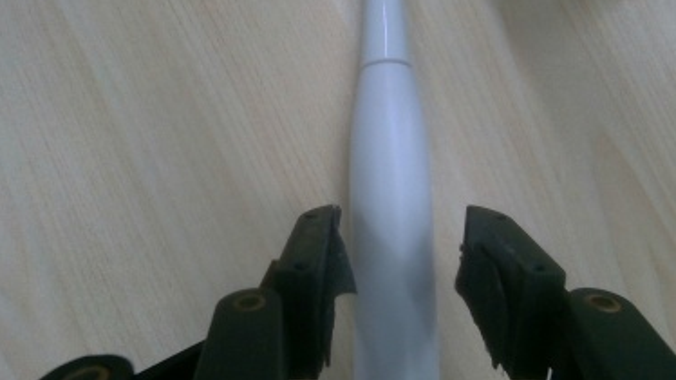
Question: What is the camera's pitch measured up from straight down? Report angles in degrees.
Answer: 5

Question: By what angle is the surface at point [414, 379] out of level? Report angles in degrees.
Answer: 12

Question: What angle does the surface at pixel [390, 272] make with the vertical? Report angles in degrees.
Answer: 80

